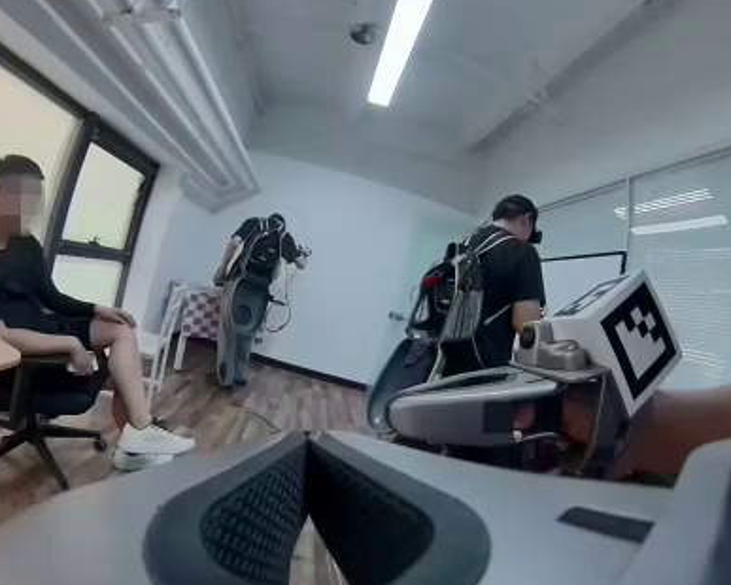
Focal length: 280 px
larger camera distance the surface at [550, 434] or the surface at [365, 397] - The surface at [365, 397]
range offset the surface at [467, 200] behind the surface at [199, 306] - 1.37 meters
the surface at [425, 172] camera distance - 3.38 meters
